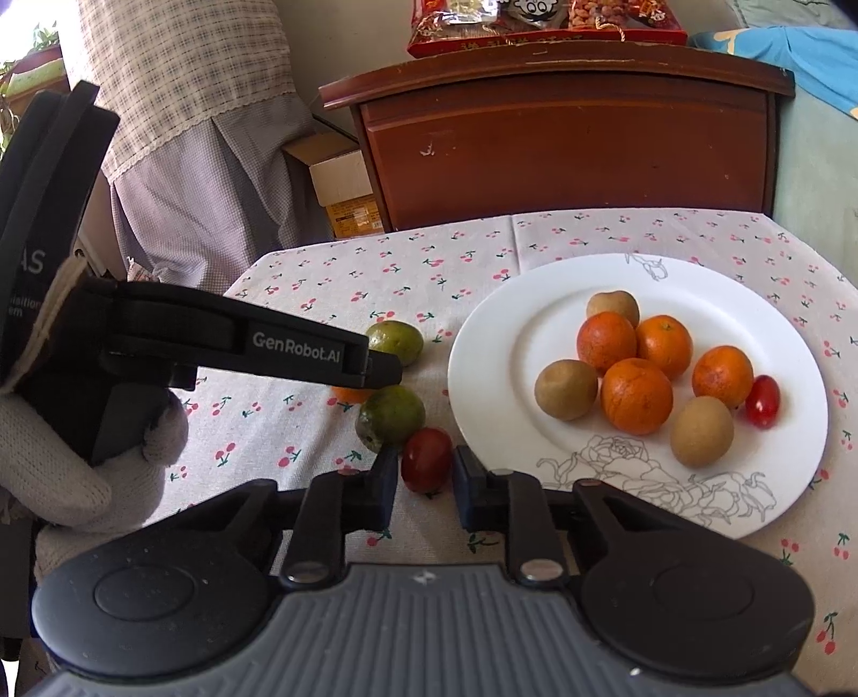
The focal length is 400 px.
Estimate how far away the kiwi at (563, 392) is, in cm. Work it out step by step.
Actual size ≈ 2.6 cm
Edge pixels: (553, 417), (578, 361)
Apparent size = √((578 − 553)² + (417 − 361)²) = 61 px
Distance = focal length × actual size ÷ apparent size = 400 × 2.6 ÷ 61 = 17.0 cm
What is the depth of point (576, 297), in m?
0.233
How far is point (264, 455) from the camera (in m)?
0.200
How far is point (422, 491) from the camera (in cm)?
15.0
